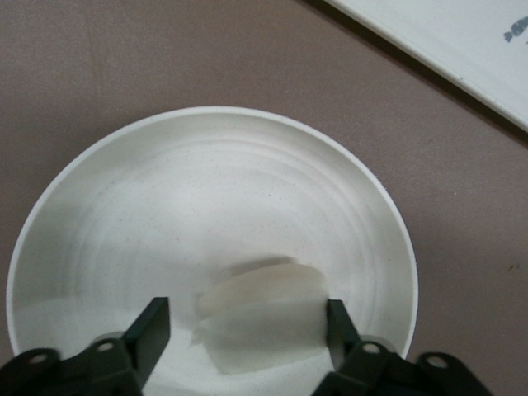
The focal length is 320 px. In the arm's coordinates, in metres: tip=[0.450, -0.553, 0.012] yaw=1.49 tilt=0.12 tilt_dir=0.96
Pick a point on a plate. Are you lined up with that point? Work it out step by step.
Plate: pixel (206, 189)
Going straight down, the gripper lands at: (246, 322)
Offset right in the image ≈ -0.018 m
Offset up in the image ≈ 0.068 m
Image right, in the arm's axes = (cos(yaw), sin(yaw)) = (cos(1.49), sin(1.49)) = (0.081, 0.997)
Image up, in the arm's axes = (-sin(yaw), cos(yaw)) = (-0.997, 0.081)
Move = offset right × image right + offset up × image up = -0.018 × (0.081, 0.997) + 0.068 × (-0.997, 0.081) = (-0.069, -0.012) m
Goal = tip + move = (0.450, -0.553) + (-0.069, -0.012) = (0.381, -0.565) m
Length of the move = √((-0.069)² + (-0.012)²) = 0.070 m
Lined up (within 0.02 m)? 0.070 ≥ 0.02, so no
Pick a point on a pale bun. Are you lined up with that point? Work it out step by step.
Pale bun: pixel (260, 305)
Going straight down, the gripper lands at: (246, 322)
Offset right in the image ≈ 0.006 m
Offset up in the image ≈ 0.020 m
Image right, in the arm's axes = (cos(yaw), sin(yaw)) = (cos(1.49), sin(1.49)) = (0.081, 0.997)
Image up, in the arm's axes = (-sin(yaw), cos(yaw)) = (-0.997, 0.081)
Move = offset right × image right + offset up × image up = 0.006 × (0.081, 0.997) + 0.020 × (-0.997, 0.081) = (-0.019, 0.008) m
Goal = tip + move = (0.450, -0.553) + (-0.019, 0.008) = (0.431, -0.545) m
Length of the move = √((-0.019)² + 0.008²) = 0.021 m
Lined up (within 0.02 m)? 0.021 ≥ 0.02, so no
